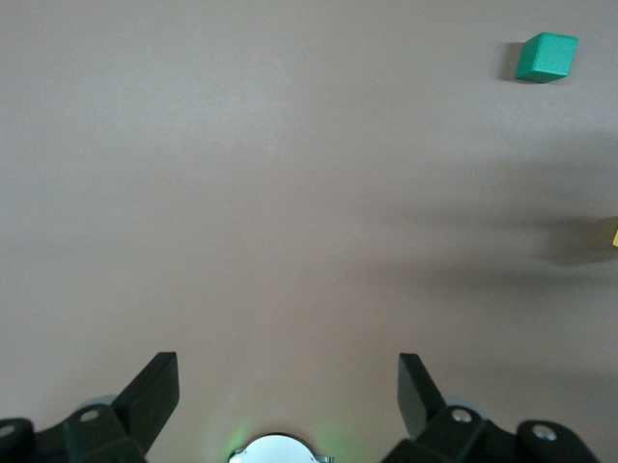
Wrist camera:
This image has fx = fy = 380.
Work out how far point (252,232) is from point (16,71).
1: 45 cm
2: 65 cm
1: 45 cm
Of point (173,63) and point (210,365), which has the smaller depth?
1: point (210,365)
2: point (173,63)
2: point (173,63)
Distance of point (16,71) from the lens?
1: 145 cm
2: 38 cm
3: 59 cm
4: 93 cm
3: 59 cm
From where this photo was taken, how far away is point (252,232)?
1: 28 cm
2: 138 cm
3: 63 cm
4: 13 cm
3: 63 cm
